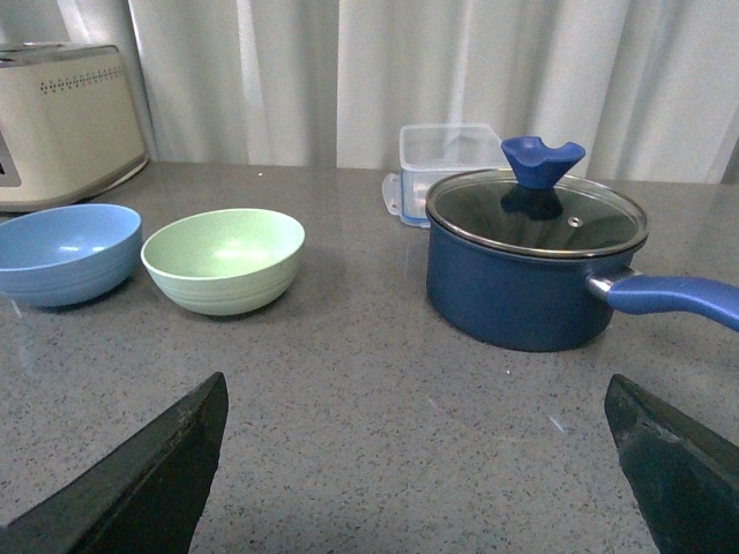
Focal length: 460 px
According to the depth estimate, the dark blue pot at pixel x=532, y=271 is 29.7 cm from the camera.
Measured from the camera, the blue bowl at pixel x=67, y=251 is 44.2 cm away.
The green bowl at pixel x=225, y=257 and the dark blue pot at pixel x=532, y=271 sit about 27.7 cm from each other.
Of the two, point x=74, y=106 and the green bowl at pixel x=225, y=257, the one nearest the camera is the green bowl at pixel x=225, y=257.
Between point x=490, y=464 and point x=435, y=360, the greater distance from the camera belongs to point x=435, y=360.
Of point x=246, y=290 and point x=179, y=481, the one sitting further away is point x=246, y=290.
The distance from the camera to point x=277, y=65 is 66.4 cm.
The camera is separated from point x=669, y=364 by 32.9 cm.
